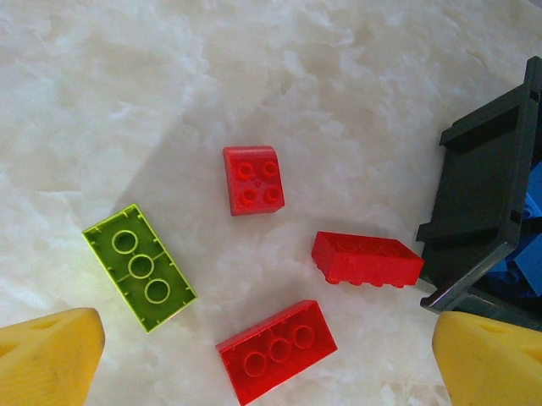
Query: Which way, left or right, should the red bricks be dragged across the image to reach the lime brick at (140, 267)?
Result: Left.
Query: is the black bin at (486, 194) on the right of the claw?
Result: Yes.
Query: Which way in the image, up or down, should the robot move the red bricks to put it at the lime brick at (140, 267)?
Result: Down.
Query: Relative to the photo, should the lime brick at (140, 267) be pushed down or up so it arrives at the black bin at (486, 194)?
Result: Up.
